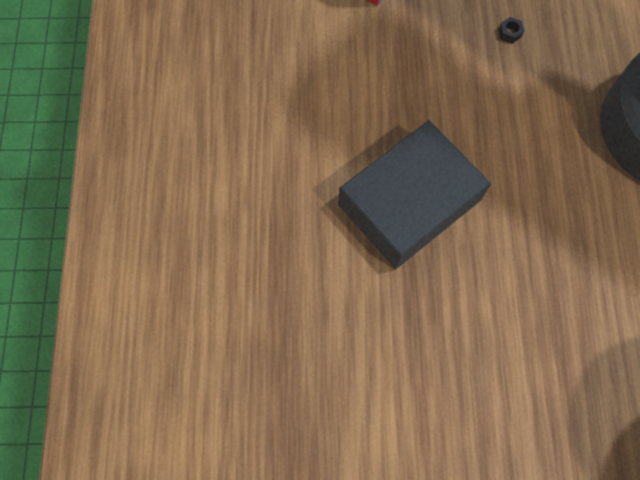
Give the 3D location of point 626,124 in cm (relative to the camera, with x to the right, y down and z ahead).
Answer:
(16.3, -6.1, 35.8)

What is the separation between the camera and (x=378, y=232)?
13.54 inches

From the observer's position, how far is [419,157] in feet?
1.166

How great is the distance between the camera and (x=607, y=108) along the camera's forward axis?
378 millimetres

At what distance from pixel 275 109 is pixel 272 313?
0.398 feet

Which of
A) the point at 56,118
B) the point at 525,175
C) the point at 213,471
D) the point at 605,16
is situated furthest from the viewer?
the point at 56,118

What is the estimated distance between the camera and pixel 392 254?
13.71 inches

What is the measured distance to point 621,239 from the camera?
14.49 inches

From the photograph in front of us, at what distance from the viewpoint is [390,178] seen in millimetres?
351

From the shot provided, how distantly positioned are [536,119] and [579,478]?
197 mm

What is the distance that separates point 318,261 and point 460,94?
13.3 centimetres

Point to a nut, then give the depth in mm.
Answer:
[512,25], 409 mm

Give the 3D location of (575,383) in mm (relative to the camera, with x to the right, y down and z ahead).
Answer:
(130, 73, 343)

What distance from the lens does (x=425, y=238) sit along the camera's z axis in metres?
0.346

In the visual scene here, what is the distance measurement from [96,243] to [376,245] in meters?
0.152

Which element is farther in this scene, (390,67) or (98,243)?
(390,67)

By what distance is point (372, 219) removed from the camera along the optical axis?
34.4 centimetres

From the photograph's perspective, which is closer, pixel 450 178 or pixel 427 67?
pixel 450 178
